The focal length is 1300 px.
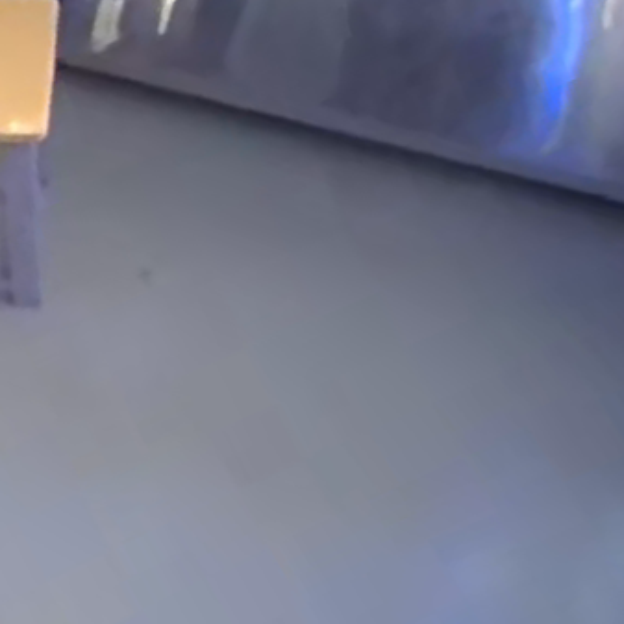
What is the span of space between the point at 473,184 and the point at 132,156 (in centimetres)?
57.4

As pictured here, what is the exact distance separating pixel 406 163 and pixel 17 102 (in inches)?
26.87

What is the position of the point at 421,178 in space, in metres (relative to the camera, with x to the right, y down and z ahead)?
(0.169, -0.208, 2.052)

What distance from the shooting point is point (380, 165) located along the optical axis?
207.3 cm

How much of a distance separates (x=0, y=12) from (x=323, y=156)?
0.61 m

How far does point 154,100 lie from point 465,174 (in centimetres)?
51.5

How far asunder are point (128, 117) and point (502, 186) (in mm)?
619

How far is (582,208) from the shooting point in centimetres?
197.6

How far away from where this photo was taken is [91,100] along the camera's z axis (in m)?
2.13

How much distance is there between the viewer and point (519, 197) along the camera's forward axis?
78.80 inches

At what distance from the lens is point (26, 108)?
1.58 metres

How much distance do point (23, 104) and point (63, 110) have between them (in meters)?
0.56

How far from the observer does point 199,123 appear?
6.967 feet

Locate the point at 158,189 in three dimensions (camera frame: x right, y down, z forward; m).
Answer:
(-0.262, -0.209, 2.213)

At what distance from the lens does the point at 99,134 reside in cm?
216.5

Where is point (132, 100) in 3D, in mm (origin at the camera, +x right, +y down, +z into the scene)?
(-293, -344, 2111)

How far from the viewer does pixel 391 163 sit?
6.766 ft

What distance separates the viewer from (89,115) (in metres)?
2.14
